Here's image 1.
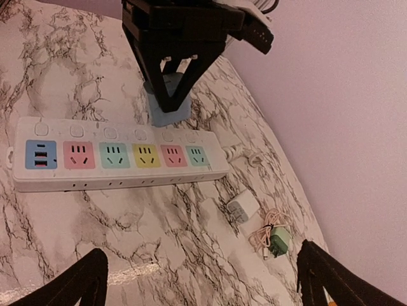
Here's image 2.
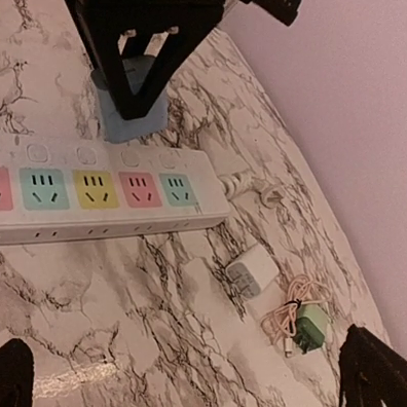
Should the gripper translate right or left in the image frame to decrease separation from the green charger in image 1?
right
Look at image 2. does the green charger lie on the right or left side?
right
